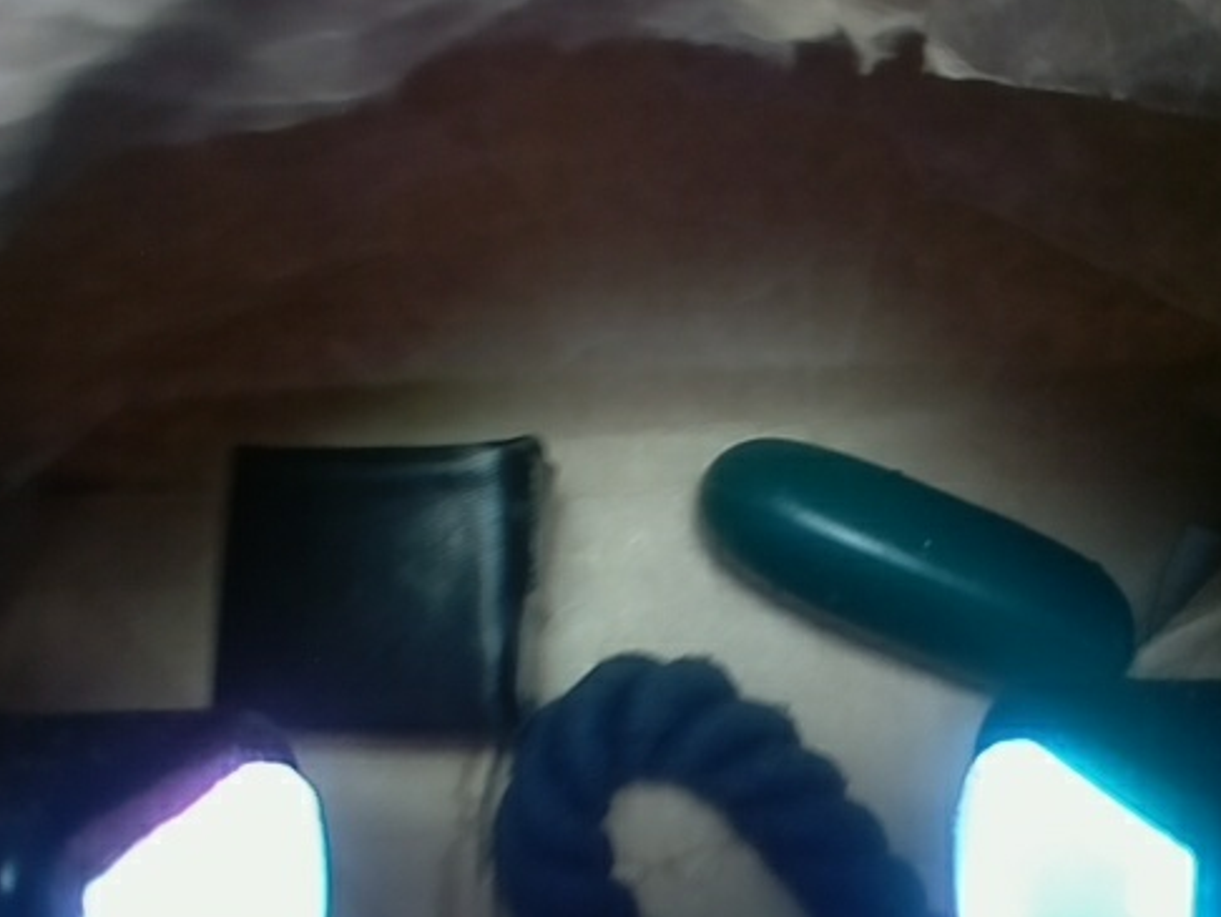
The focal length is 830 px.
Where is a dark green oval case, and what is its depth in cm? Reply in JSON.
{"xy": [913, 564], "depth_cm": 12.7}
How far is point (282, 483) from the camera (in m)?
0.128
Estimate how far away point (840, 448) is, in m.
0.141
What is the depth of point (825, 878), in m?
0.121
